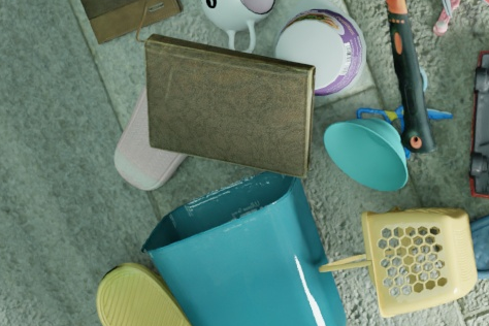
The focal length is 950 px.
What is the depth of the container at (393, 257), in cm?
115.7
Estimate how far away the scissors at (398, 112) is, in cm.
123.1
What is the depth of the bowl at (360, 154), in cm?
120.7
